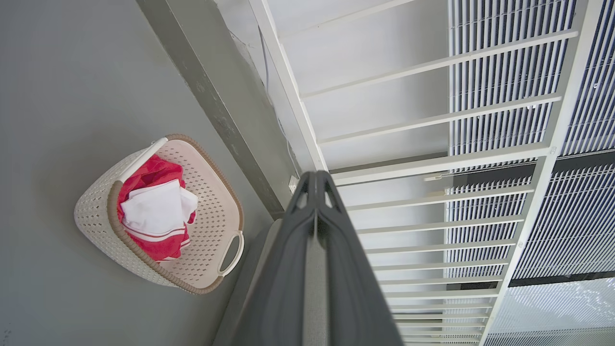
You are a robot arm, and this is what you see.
depth of the basket at (96, 211)
Give it in cm. Answer in JSON. -> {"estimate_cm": 33}
am i right that point (425, 139) is further from camera than point (142, 314)
Answer in JSON. -> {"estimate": true}
Point (98, 33) — depth (cm)? Answer in JSON. -> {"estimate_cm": 45}
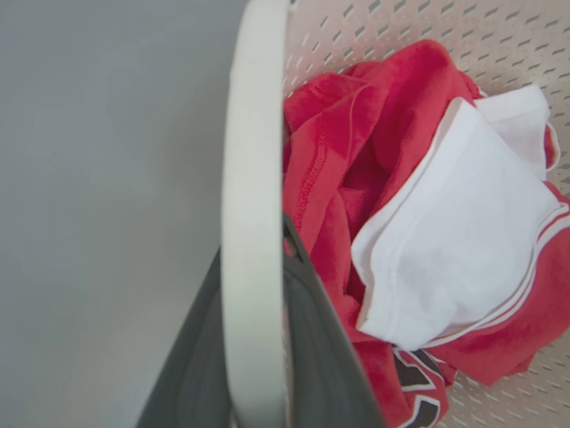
depth of point (171, 330)
Give it in cm. Answer in JSON. -> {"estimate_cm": 20}
am i right that point (148, 331) is further from camera than point (516, 230)
Answer in JSON. -> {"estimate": true}
Point (86, 103) — depth (cm)? Answer in JSON. -> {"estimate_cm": 19}
